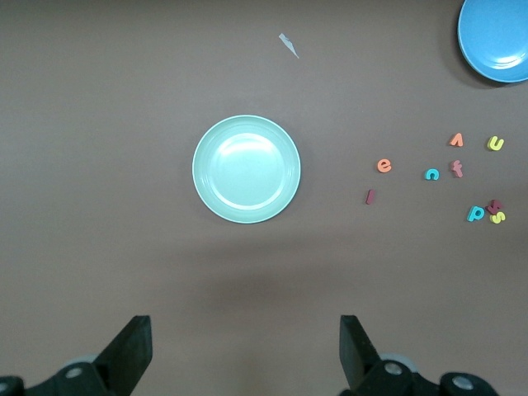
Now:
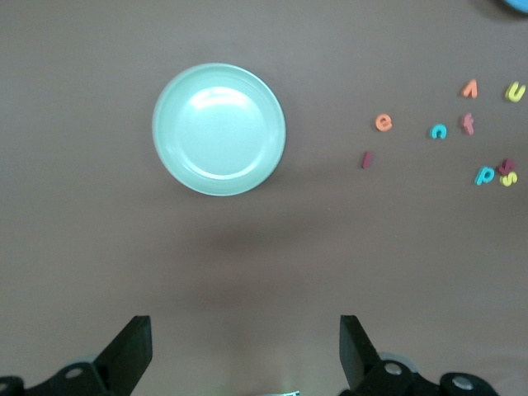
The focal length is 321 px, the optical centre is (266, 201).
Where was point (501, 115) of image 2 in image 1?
[485, 162]
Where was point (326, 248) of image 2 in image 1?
[335, 275]
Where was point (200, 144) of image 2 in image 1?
[229, 179]
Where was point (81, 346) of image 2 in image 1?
hidden
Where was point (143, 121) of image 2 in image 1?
[184, 159]
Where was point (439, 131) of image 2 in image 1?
[432, 174]
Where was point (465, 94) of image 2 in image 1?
[453, 144]
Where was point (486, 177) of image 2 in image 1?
[477, 215]
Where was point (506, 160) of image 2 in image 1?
[493, 201]
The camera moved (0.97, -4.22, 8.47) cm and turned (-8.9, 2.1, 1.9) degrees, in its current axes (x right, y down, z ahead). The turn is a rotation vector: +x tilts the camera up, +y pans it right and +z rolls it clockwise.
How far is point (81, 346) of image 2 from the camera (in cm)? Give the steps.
Same point in image 1: hidden, so can't triangulate
Depth by eye ≈ 59.8 cm
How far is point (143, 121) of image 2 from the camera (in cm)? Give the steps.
Same point in image 1: (184, 159)
Lens distortion: small
Without the rotation = (184, 159) rotated by (8.9, -2.1, -1.9) degrees = (166, 109)
Shift in x = 166 − 143 = 23 px
Pixels from centre = 166 − 266 = -100 px
Depth = (focal length × move right − pixels from centre × move ahead) / shift = (321 × 0.97 − (-100) × 8.47) / 23 = (311.37 − (-847)) / 23 = 1158.37 / 23 = 50.4 cm
